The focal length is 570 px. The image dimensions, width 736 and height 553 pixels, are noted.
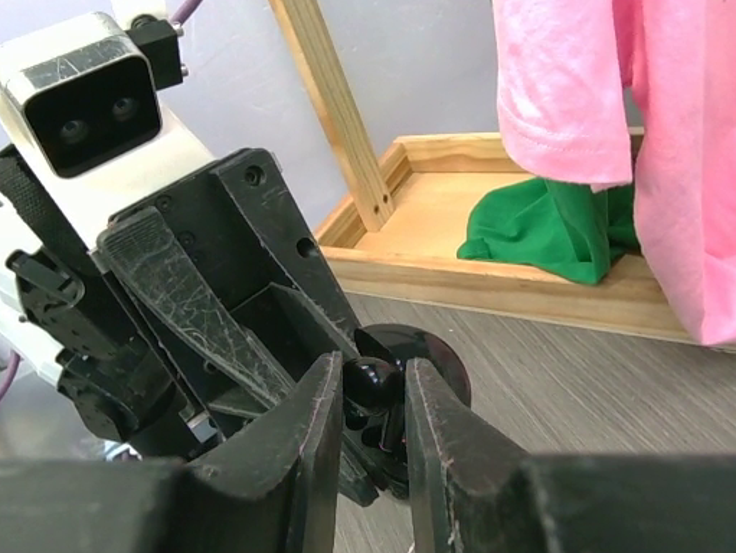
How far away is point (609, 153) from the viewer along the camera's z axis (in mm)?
246

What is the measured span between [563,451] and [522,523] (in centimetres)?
38.8

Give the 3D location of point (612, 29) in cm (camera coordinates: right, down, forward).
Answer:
(10.0, -10.0, 23.1)

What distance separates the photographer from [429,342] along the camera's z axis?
16.4 centimetres

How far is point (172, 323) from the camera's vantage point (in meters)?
0.186

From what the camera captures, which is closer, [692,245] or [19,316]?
[692,245]

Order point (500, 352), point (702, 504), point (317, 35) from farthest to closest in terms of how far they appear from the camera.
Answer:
point (317, 35) → point (500, 352) → point (702, 504)

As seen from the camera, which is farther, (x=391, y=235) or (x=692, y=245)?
(x=391, y=235)

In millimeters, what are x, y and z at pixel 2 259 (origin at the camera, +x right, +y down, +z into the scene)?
(-205, -9, 321)

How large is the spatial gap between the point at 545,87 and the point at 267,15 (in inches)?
19.32

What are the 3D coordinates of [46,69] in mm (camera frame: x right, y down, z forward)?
(-94, -60, 169)

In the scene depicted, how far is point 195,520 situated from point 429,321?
0.500 meters

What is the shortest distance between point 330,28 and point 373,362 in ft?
1.988

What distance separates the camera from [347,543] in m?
0.393

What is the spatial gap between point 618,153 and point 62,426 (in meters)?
0.608

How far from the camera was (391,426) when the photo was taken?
15.5cm

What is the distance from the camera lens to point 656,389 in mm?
402

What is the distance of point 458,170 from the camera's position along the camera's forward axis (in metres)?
0.708

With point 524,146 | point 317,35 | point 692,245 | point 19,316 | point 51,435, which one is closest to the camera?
point 524,146

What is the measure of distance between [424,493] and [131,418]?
37.8 centimetres

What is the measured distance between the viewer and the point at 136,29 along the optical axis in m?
0.195

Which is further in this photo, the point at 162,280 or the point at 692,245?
the point at 692,245

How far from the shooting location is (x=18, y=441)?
61.3cm
